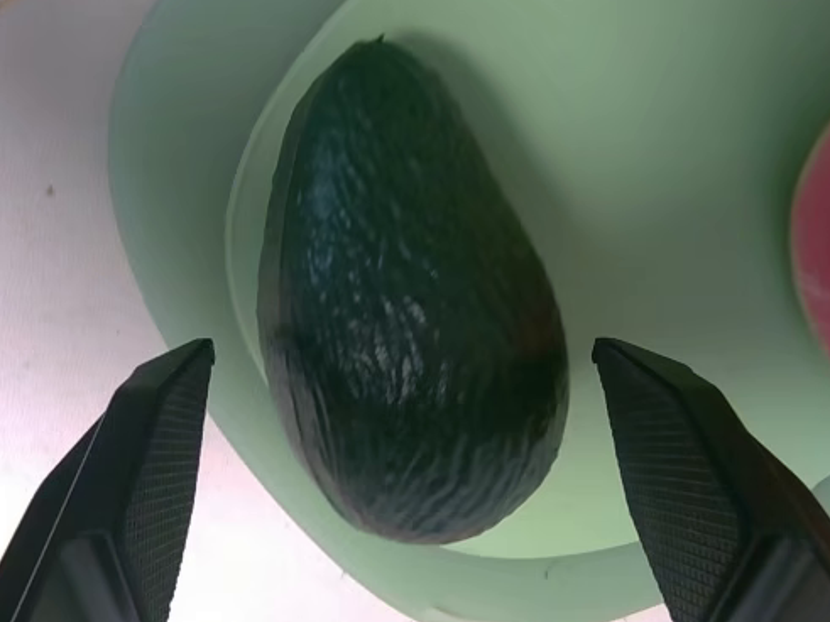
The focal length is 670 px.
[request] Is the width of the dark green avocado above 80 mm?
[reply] No
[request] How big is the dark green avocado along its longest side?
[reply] 88 mm
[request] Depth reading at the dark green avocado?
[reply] 114 mm
